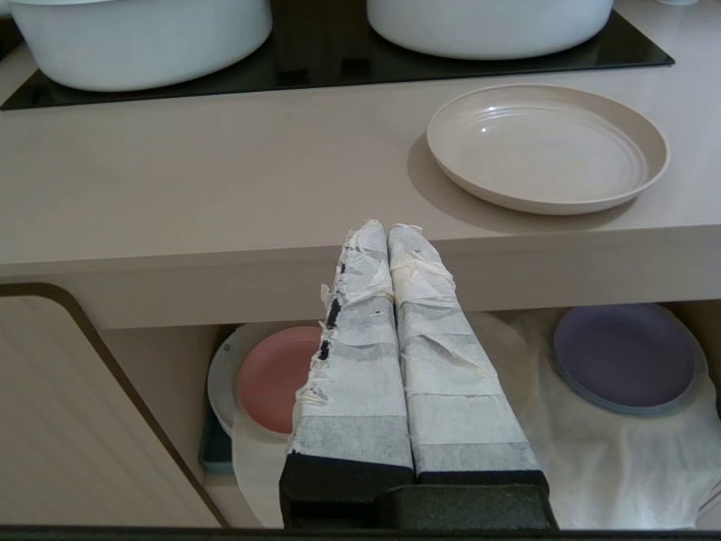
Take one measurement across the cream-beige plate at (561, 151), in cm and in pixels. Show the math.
Actual span ≈ 19.8 cm
Edges: (428, 138), (667, 162)
Span in pixels = √((667 - 428)² + (162 - 138)²) = 240 px
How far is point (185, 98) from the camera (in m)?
0.588
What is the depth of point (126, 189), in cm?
46.5
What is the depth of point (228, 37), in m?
0.591
